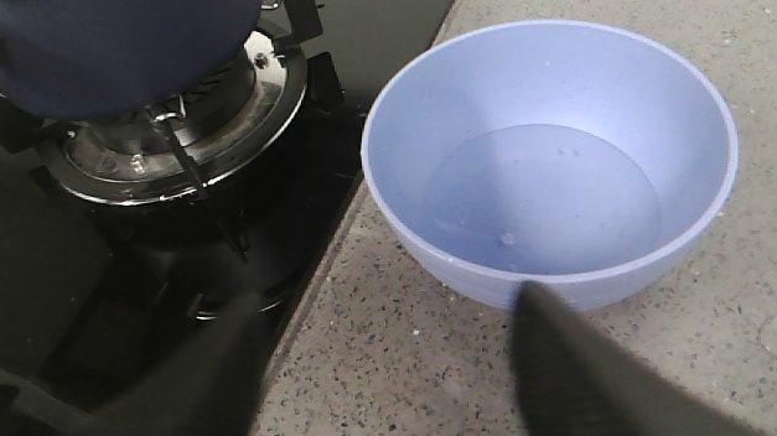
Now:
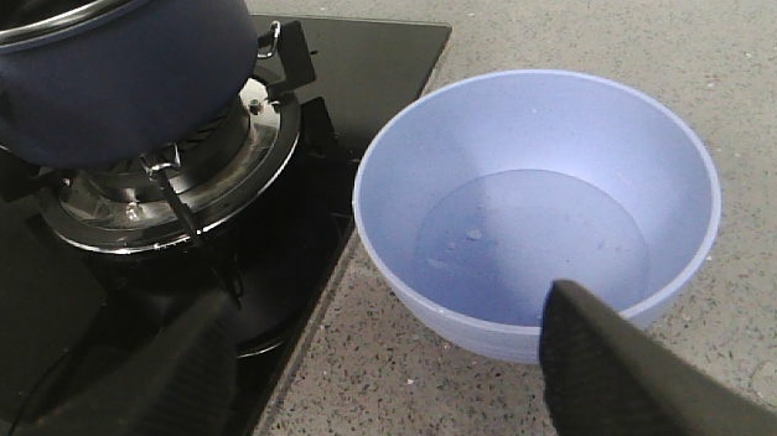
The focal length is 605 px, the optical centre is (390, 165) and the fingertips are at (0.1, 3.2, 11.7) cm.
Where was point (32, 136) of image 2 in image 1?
[32, 86]
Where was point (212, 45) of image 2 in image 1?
out of view
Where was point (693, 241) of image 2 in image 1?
[706, 196]
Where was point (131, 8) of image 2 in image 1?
out of view
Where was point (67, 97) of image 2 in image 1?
[66, 45]
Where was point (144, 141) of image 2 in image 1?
[147, 93]
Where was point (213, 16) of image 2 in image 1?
out of view
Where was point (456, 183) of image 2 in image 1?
[466, 137]
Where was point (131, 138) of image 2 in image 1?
[134, 89]
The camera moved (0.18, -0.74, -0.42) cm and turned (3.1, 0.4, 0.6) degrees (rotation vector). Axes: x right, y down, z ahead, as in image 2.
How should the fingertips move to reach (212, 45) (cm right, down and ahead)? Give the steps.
In image 1: out of view, so can't triangulate
Estimated depth ≈ 31.5 cm
Right of the camera = (x - centre x) × depth / focal length = (212 - 390) × 31.5 / 605 = -9.3 cm
Down from the camera = (y - centre y) × depth / focal length = (45 - 165) × 31.5 / 605 = -6.2 cm
Offset = (right, down, depth) - fingertips = (-9.3, -6.2, 31.5) - (0.1, 3.2, 11.7) = (-9.4, -9.4, 19.8) cm
Between the fingers? no
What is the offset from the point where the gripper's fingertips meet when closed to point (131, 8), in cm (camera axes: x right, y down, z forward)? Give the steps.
In image 1: out of view, so can't triangulate
Estimated depth ≈ 26.9 cm
Right of the camera = (x - centre x) × depth / focal length = (131 - 390) × 26.9 / 605 = -11.5 cm
Down from the camera = (y - centre y) × depth / focal length = (8 - 165) × 26.9 / 605 = -7.0 cm
Offset = (right, down, depth) - fingertips = (-11.5, -7.0, 26.9) - (0.1, 3.2, 11.7) = (-11.6, -10.2, 15.2) cm
Between the fingers? no
